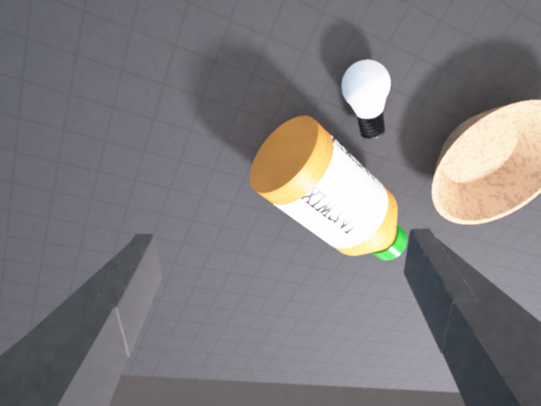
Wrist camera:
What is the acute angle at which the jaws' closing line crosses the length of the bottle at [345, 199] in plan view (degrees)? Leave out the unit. 48
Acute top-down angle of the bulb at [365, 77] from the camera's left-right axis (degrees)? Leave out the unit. 73
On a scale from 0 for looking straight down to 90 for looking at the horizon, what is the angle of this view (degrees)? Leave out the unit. 39
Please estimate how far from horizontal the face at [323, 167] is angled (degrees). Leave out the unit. 34
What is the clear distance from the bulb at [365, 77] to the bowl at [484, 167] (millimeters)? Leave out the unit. 45
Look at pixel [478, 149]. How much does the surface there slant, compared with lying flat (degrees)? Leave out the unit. 0
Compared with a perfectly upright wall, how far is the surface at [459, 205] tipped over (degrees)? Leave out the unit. 35
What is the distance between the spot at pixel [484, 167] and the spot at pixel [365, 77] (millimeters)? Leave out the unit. 153
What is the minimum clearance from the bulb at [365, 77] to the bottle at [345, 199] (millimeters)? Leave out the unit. 14
